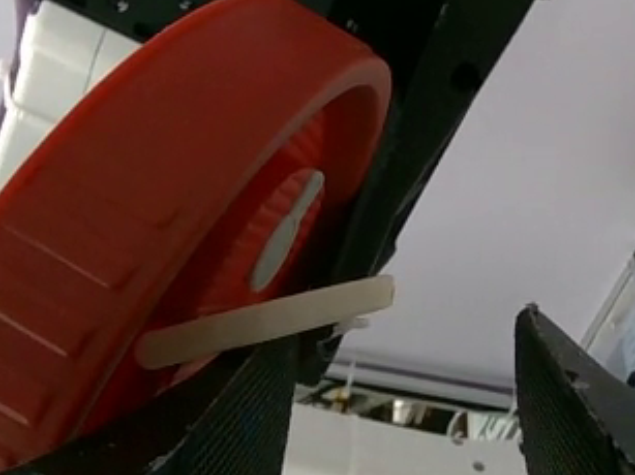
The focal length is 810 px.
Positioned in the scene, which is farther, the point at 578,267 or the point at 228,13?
the point at 578,267

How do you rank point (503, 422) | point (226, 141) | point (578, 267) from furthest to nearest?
point (503, 422) > point (578, 267) > point (226, 141)

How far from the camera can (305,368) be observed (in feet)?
0.571

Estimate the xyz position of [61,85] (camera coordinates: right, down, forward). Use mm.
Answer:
(-93, -56, 308)

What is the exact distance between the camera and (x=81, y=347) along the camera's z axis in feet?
0.307

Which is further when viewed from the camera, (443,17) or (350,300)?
(443,17)

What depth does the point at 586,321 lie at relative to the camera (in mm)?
764

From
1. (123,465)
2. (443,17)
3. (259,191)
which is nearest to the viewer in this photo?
(123,465)

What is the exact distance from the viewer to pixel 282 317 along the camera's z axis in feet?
0.405

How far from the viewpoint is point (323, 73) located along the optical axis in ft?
0.383

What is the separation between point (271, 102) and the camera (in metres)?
0.111

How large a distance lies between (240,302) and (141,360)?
0.082ft

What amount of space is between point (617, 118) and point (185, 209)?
57.3 cm

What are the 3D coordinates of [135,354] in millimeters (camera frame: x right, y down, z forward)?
(-23, 15, 107)

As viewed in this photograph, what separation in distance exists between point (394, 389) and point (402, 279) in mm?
133

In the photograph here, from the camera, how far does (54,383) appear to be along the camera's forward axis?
93 mm

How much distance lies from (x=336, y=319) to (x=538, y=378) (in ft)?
0.122

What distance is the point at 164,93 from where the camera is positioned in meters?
0.107

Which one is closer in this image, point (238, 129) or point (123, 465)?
point (123, 465)

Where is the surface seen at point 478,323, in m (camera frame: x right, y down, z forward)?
(0.159, 0.084, 0.788)

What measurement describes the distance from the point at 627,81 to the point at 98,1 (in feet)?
1.411

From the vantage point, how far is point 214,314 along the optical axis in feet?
0.379
